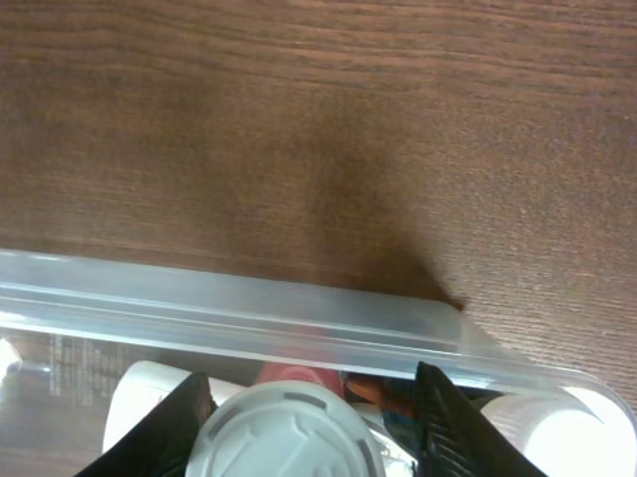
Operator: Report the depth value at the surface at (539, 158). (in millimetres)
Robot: 201
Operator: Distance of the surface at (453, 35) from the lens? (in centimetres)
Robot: 19
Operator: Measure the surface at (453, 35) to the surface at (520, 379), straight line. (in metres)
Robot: 0.15
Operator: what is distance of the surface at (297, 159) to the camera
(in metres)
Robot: 0.20
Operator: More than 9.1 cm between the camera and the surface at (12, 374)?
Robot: Yep
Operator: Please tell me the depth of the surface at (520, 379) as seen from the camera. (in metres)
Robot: 0.11
